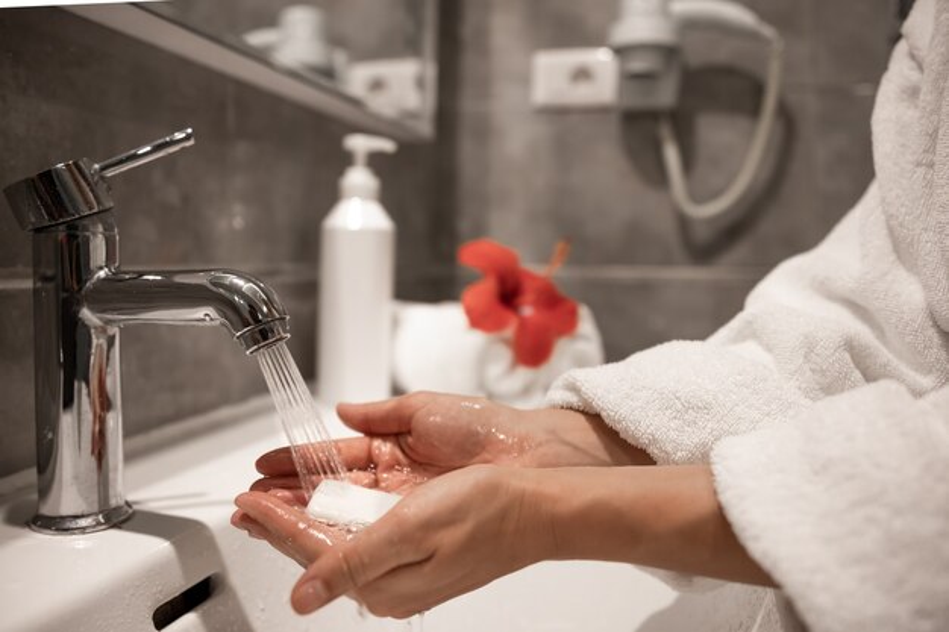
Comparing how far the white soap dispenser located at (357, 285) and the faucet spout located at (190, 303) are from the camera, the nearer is the faucet spout.
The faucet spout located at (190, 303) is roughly 1.1 inches across.
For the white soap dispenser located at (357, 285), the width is 2.3 inches.
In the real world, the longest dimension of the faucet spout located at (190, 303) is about 4.0 inches.
